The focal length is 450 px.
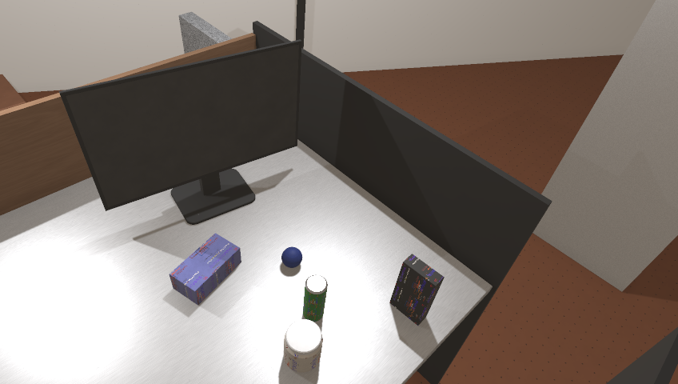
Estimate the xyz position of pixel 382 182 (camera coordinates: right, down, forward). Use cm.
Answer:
(13.8, -2.9, 142.3)

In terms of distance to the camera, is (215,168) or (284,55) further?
(215,168)

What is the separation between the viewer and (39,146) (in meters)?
1.232

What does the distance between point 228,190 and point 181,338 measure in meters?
0.493

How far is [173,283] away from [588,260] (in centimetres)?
199.4

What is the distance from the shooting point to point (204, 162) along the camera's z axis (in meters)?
1.282

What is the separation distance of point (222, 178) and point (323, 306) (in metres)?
0.576

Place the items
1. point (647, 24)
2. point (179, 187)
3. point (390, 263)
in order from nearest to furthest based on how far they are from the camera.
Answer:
point (390, 263), point (179, 187), point (647, 24)

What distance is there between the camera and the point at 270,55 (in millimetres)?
1180

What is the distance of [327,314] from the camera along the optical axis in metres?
1.146

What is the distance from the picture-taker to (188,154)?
1.232 m

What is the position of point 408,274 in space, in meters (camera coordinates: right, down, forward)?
(0.164, 0.197, 1.070)

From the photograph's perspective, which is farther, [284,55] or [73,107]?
[284,55]

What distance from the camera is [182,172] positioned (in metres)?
1.259

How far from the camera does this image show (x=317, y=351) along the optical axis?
3.243ft

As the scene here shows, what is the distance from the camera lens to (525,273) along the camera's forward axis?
221.0 centimetres

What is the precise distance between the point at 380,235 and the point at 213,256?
1.592ft

